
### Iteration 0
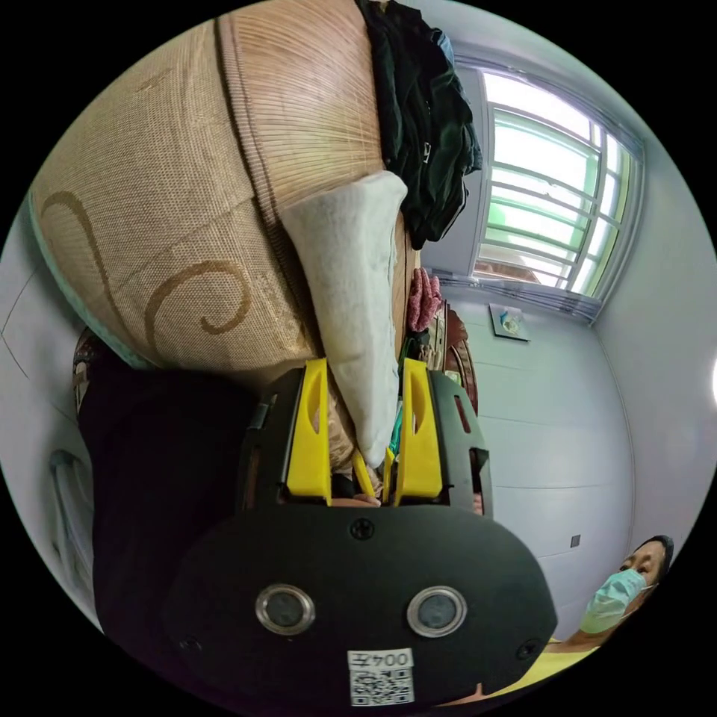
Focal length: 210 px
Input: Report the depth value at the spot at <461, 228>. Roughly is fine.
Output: 2.3 m.
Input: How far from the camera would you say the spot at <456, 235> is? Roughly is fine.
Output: 2.4 m.
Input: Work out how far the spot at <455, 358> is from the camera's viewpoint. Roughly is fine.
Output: 2.4 m.

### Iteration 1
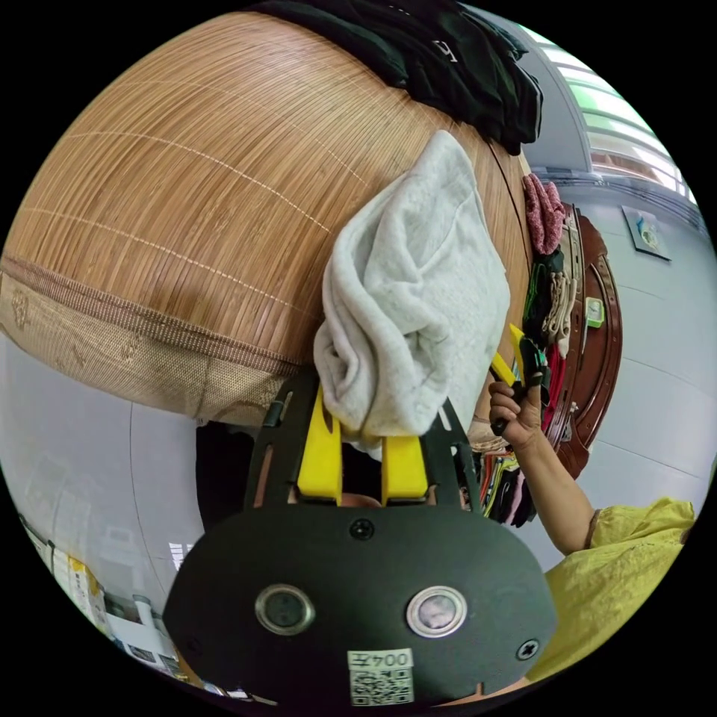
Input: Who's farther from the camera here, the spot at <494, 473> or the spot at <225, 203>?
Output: The spot at <494, 473>.
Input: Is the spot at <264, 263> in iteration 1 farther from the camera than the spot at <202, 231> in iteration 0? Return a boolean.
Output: True
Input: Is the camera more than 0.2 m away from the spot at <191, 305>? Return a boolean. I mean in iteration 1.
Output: False
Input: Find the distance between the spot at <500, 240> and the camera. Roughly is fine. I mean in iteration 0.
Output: 2.5 m.
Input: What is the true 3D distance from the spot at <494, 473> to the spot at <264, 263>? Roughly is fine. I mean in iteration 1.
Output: 1.5 m.
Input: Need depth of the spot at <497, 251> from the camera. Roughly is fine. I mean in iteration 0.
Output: 2.6 m.
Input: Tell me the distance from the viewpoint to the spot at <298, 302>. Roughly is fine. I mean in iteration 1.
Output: 0.2 m.
